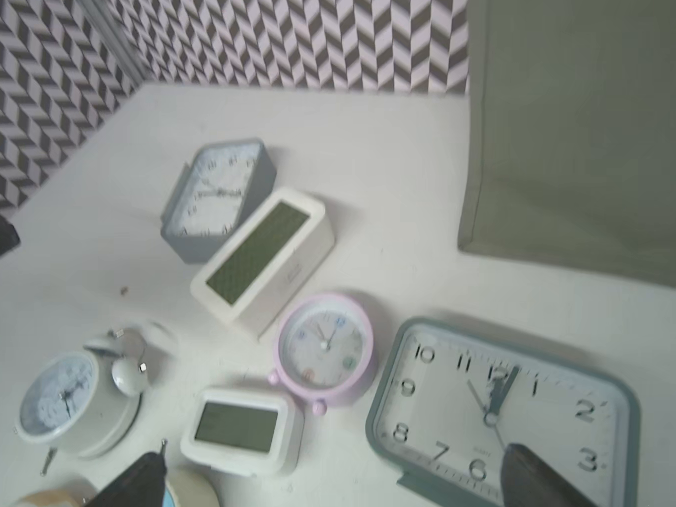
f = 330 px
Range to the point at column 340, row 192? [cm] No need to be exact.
41 cm
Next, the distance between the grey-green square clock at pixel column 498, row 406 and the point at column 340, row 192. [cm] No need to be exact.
26 cm
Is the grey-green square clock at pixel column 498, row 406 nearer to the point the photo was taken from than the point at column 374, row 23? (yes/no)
Yes
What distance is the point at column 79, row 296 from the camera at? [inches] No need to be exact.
15 in
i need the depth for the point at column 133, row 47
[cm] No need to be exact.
65 cm
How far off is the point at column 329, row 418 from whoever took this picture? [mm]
259 mm
